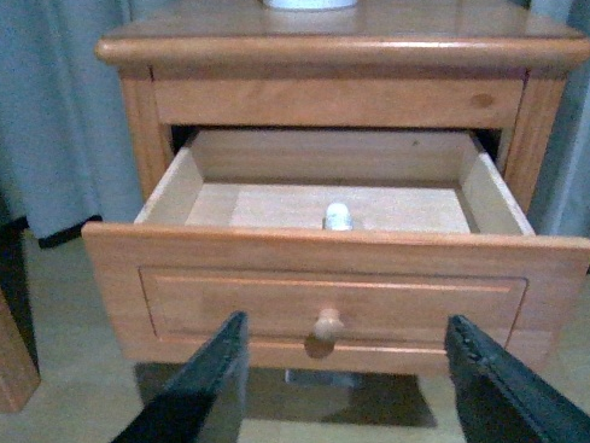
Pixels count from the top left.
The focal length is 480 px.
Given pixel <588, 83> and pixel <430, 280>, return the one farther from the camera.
pixel <588, 83>
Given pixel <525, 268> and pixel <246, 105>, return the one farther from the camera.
pixel <246, 105>
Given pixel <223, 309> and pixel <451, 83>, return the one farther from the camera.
pixel <451, 83>
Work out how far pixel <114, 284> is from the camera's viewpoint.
around 37 centimeters
